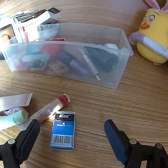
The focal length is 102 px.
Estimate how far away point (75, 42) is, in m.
0.127
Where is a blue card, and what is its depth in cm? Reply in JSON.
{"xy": [63, 131], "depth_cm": 11.8}
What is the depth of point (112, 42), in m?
0.234
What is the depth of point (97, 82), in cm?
17.1
